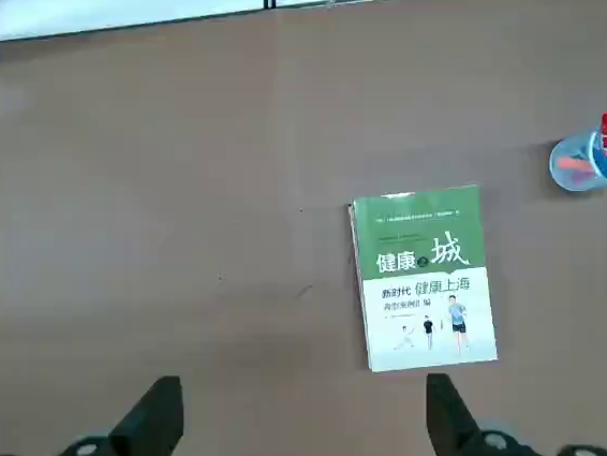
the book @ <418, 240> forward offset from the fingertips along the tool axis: 41.5 centimeters
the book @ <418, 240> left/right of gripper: Right
